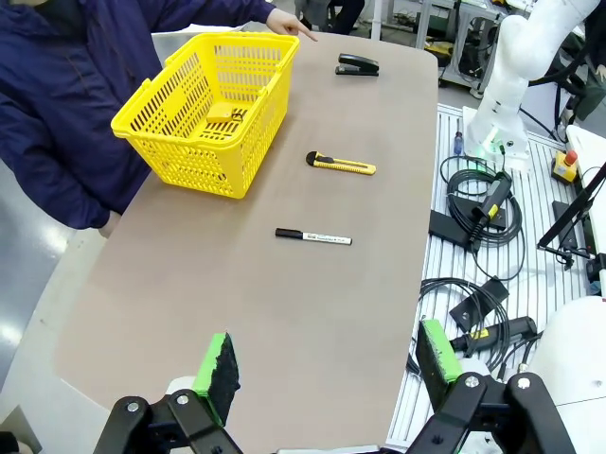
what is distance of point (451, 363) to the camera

107 mm

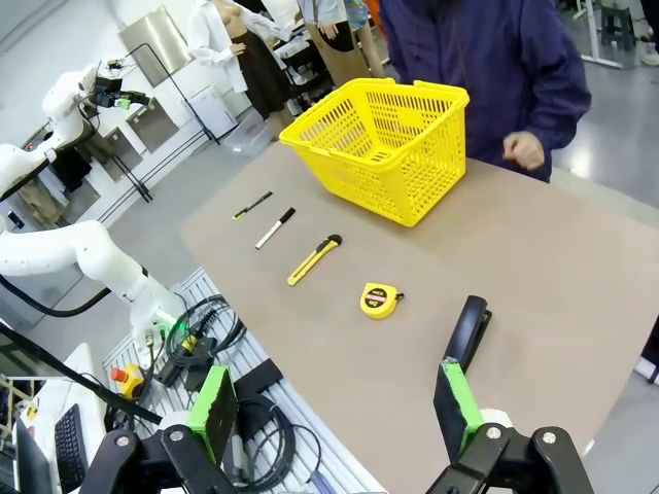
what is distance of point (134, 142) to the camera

3660 mm

